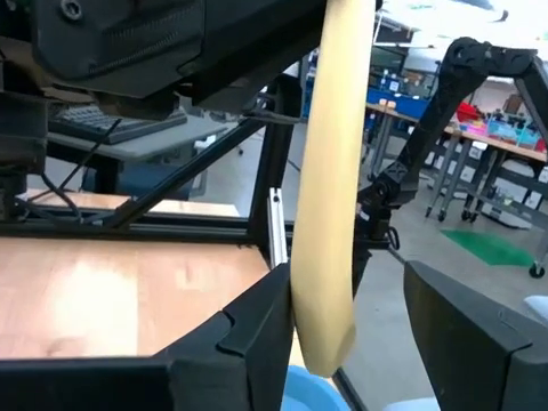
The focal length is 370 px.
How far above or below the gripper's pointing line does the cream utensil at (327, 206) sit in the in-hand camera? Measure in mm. 26 up
